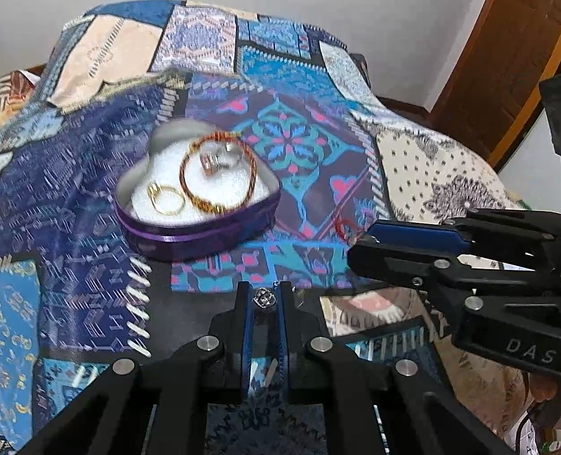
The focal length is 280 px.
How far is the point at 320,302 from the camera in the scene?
160 mm

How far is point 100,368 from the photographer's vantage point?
0.110 m

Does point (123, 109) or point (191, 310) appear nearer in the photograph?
point (191, 310)

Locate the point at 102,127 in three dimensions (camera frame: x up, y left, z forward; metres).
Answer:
(0.081, 0.144, 0.179)

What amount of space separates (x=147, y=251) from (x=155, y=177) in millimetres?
47

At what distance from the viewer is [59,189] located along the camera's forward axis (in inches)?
6.02

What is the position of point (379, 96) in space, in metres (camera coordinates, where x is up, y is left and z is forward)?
(0.950, -0.739, 1.763)

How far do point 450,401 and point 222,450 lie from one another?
0.327 ft

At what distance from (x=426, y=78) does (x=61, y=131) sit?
228.5 cm

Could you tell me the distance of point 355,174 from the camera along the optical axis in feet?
0.804

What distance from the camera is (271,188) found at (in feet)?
0.542

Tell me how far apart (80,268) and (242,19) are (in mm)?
702

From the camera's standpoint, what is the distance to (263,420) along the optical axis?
0.346 feet

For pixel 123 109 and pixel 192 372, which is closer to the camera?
pixel 192 372

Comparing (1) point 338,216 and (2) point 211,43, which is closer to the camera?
(1) point 338,216

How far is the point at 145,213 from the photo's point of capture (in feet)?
0.465

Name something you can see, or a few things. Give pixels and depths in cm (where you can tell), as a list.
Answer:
- small silver ornament (263, 297): 12.5 cm
- beaded bangle (216, 175)
- busy patchwork cloth (309, 148): 23.7 cm

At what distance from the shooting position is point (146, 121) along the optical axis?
20.3cm
